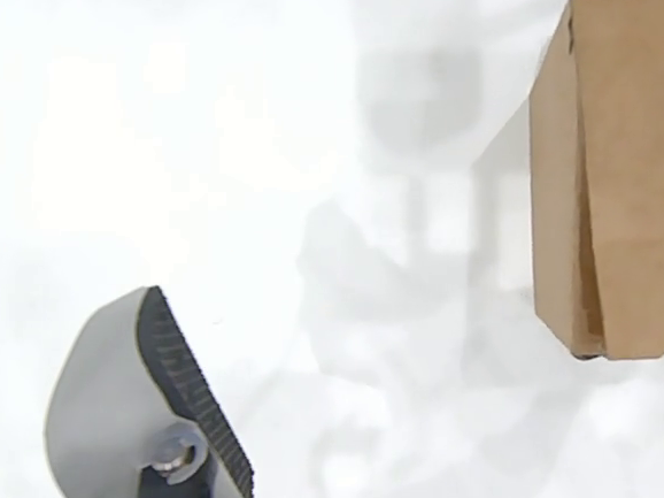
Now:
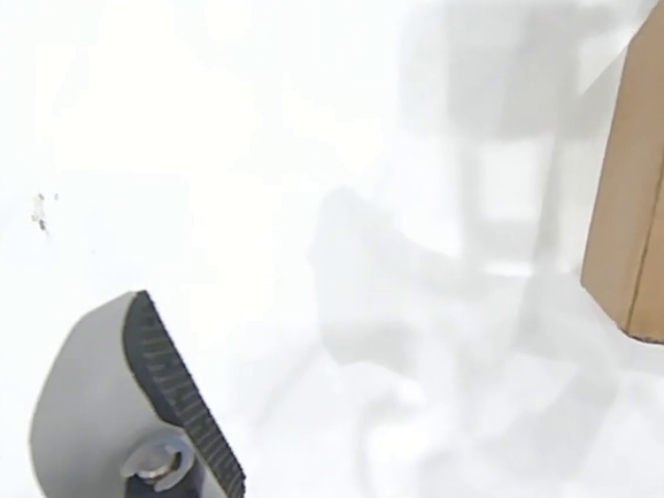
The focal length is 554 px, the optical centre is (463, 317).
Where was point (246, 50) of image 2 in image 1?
[176, 103]
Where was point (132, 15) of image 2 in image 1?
[64, 76]
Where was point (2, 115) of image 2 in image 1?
out of view
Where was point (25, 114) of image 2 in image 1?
out of view
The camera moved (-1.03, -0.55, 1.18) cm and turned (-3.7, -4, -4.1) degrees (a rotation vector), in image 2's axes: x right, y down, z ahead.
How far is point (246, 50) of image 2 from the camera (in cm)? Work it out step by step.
In image 1: (176, 103)
Lens distortion: too large to triangulate
Depth: about 18.6 cm
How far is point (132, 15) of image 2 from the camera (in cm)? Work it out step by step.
In image 1: (64, 76)
Lens distortion: too large to triangulate
Depth: about 18.8 cm
